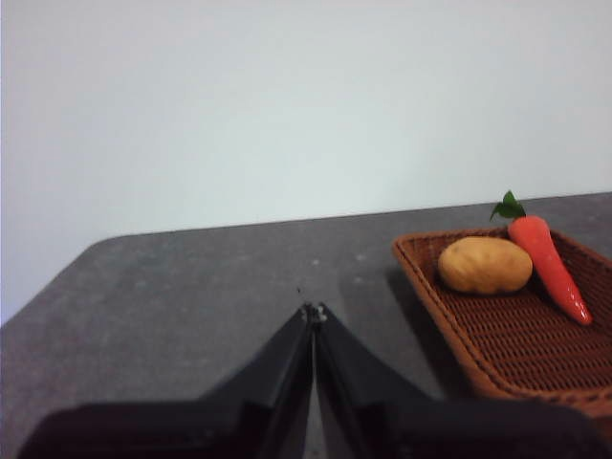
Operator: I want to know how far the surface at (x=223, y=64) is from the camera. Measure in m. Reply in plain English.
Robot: The surface at (x=223, y=64) sits about 0.679 m away.
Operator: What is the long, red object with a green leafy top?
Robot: It looks like a red chili pepper, possibly a toy one.
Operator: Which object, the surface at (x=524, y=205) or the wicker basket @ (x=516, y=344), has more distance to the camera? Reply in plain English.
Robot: The surface at (x=524, y=205), I'd say.
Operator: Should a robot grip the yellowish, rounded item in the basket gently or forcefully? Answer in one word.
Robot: Gently
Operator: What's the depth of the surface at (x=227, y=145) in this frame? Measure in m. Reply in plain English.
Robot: Roughly 0.721 m.
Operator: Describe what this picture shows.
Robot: A dark gripper points toward a grey tabletop, with a brown woven basket on the right holding a yellowish, rounded item and a long red item with green leaves.
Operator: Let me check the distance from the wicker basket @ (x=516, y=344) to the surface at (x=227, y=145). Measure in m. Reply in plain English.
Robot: My estimate is 0.525 m.
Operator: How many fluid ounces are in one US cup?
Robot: 8 fluid ounces
